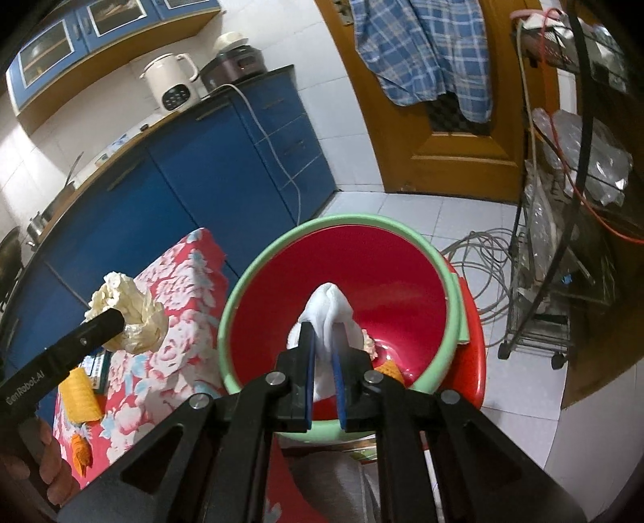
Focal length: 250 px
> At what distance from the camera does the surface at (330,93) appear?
Around 93.6 cm.
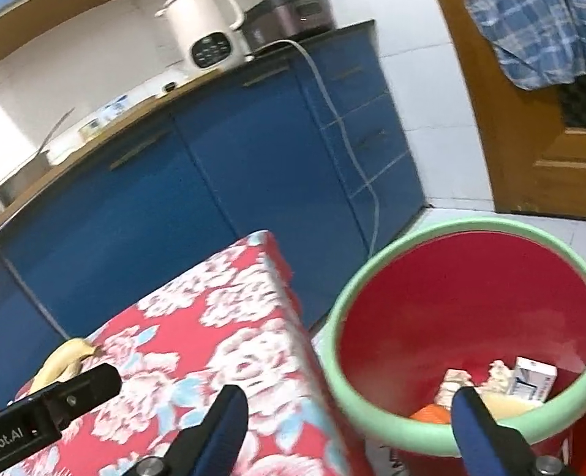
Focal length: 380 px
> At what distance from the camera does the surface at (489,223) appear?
Around 33.6 cm.
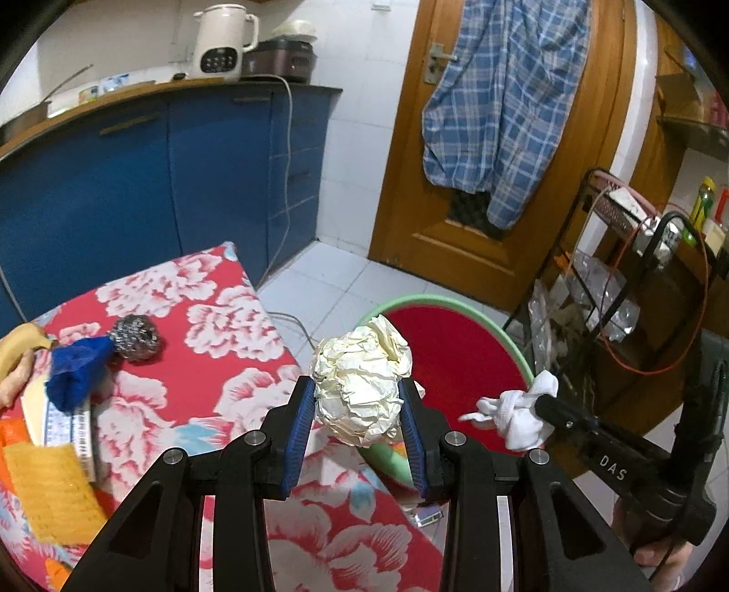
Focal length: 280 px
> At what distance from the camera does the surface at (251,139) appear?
Around 70.6 cm.
